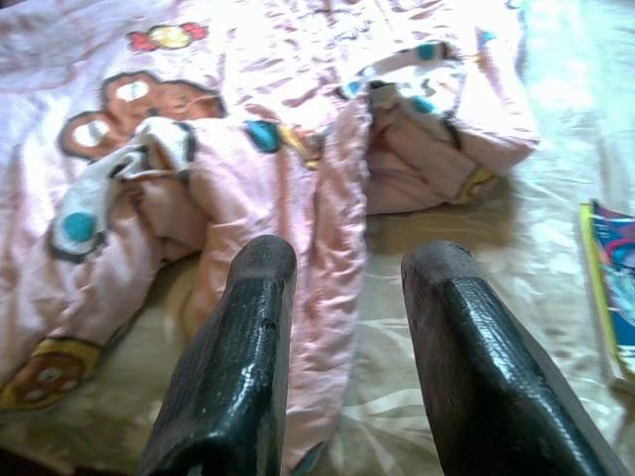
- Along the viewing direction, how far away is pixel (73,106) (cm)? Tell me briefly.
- Pixel (73,106) lies at roughly 52.5 centimetres from the camera.
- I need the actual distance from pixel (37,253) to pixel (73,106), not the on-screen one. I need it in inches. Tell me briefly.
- Taking depth into account, pixel (37,253) and pixel (73,106) are 11.0 inches apart.
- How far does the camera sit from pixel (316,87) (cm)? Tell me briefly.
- Pixel (316,87) sits 58.3 centimetres from the camera.
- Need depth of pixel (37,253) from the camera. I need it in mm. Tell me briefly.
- Looking through the camera, pixel (37,253) is about 334 millimetres away.
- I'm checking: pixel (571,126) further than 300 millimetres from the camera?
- Yep.
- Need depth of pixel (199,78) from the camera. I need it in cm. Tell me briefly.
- Pixel (199,78) appears at a camera distance of 57.4 centimetres.
